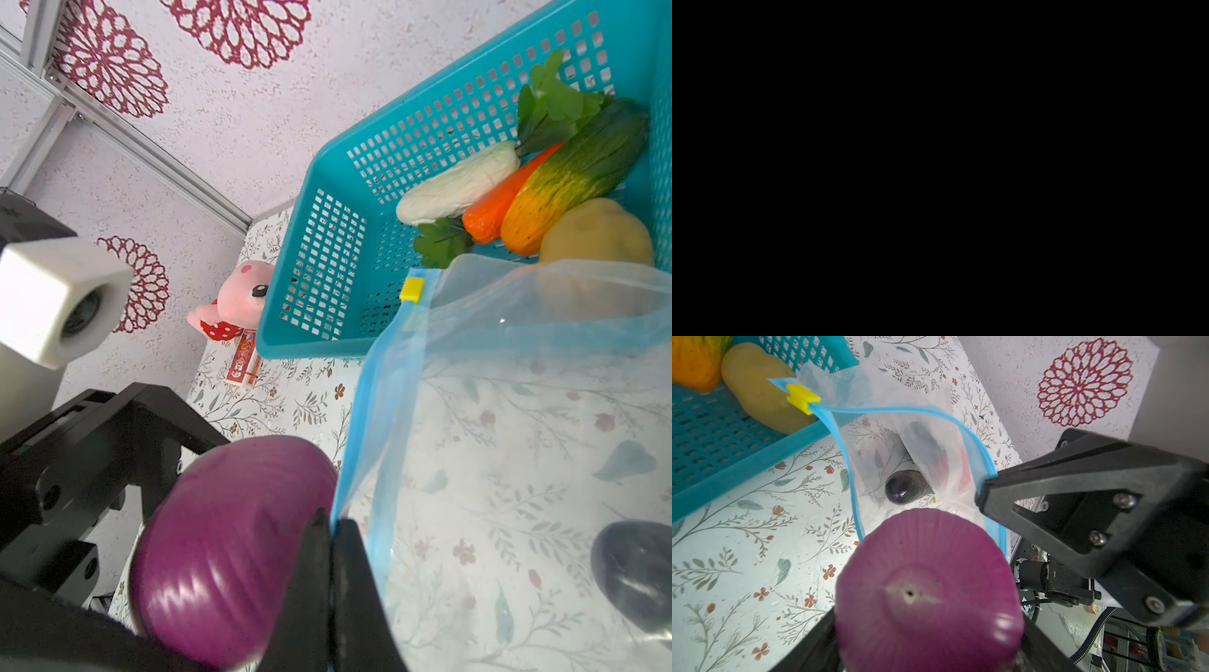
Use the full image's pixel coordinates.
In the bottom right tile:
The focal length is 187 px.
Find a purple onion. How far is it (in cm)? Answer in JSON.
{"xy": [927, 591], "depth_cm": 6.0}
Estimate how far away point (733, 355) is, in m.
0.18
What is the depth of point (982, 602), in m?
0.06
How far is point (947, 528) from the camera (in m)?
0.07
